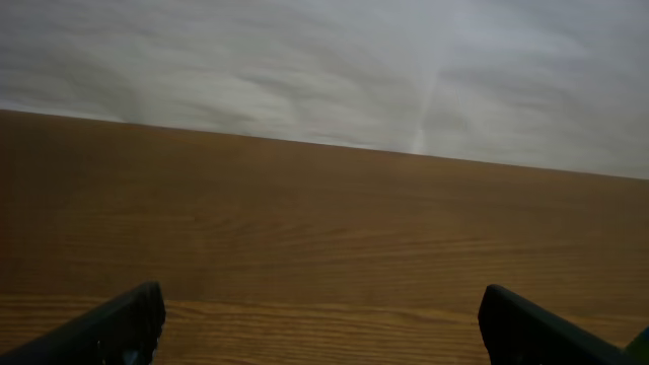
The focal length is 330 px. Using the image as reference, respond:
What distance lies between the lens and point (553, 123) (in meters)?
0.665

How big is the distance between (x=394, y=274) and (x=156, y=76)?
51.5cm

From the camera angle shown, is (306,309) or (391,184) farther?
(391,184)

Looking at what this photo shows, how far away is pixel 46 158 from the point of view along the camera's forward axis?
46.6 cm

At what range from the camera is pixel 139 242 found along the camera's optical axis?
349 mm

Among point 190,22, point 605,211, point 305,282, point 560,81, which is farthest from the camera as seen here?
point 560,81

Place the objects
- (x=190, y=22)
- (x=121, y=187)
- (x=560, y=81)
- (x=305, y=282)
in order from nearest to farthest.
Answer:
(x=305, y=282) < (x=121, y=187) < (x=190, y=22) < (x=560, y=81)

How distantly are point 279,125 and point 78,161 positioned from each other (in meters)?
0.329

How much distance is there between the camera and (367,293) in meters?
0.335

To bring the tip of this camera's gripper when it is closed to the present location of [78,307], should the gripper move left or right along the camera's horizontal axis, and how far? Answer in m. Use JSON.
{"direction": "left", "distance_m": 0.201}

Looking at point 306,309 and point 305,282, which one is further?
point 305,282

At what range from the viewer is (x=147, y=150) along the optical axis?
0.531 m

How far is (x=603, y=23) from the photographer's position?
57.3 cm

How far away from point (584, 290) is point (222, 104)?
1.992 ft

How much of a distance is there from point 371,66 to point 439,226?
30.8 cm

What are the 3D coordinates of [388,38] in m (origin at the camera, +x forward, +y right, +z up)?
(0.566, 0.124, 0.251)

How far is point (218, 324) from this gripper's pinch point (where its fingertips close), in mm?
218

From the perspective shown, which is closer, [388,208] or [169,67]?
[388,208]

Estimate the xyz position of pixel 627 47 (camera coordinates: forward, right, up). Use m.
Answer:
(0.595, 0.565, 0.248)

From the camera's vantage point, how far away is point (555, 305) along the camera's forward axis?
35.9 cm

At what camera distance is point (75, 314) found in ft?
0.879

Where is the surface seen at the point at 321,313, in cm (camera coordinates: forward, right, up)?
(30.5, 0.4, -12.1)

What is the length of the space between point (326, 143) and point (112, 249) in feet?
1.395

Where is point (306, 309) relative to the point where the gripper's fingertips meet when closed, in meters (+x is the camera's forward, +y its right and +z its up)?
(0.210, -0.010, -0.082)

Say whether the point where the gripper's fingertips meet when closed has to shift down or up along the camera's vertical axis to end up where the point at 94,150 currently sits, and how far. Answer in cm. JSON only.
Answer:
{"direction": "up", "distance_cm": 8.7}

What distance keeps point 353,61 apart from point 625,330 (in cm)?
51.1

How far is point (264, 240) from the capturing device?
1.252ft
